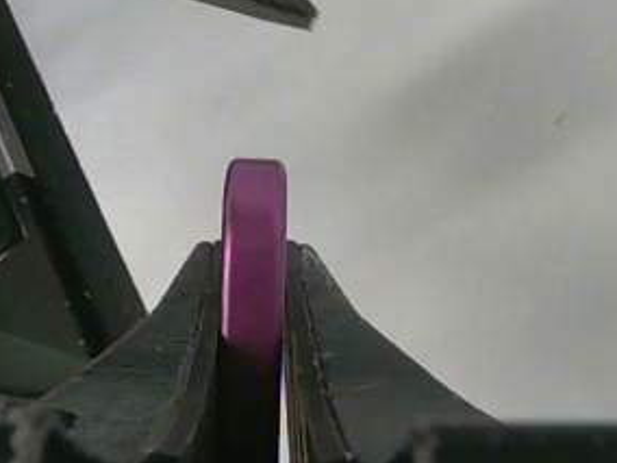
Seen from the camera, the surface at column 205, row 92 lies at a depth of 0.477 m.
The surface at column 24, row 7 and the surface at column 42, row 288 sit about 0.188 m from each other.
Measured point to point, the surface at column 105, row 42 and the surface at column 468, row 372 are 0.289 m apart.
